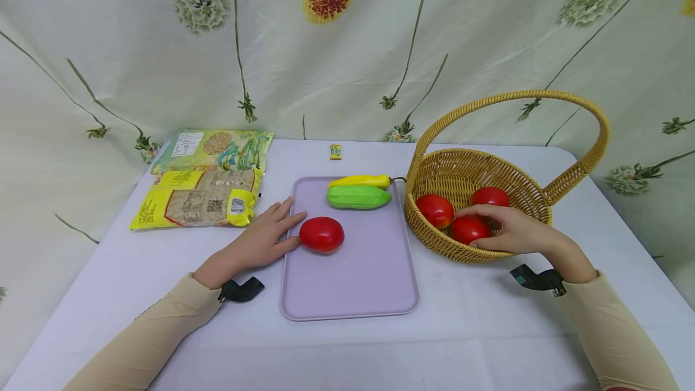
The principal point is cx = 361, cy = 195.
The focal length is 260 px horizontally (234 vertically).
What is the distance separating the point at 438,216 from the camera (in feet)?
1.50

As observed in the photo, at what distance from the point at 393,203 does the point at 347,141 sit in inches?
9.26

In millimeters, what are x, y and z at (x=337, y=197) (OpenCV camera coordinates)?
(-45, 4, 490)

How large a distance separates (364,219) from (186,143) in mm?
434

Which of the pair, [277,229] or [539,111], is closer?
[277,229]

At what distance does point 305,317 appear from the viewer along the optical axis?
0.39m

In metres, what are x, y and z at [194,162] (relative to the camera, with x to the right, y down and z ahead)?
(-0.350, -0.077, 0.551)

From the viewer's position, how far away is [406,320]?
404mm

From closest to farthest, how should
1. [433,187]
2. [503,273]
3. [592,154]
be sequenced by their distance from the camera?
1. [592,154]
2. [503,273]
3. [433,187]

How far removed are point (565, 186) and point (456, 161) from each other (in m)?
0.20

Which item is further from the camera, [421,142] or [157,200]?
[157,200]

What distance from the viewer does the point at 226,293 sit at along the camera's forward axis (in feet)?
1.24

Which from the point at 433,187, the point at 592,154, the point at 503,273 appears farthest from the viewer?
the point at 433,187

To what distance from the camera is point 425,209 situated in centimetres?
46.9

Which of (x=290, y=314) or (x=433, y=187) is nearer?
(x=290, y=314)

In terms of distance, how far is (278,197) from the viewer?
1.724 feet

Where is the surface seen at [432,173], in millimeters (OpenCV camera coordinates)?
(157, -55, 573)

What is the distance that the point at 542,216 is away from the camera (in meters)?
0.46

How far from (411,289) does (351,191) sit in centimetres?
21.7

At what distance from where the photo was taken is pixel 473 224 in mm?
440

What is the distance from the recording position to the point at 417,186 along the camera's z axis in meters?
0.56

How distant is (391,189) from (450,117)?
0.803ft

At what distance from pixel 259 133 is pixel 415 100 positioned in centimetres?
36.4
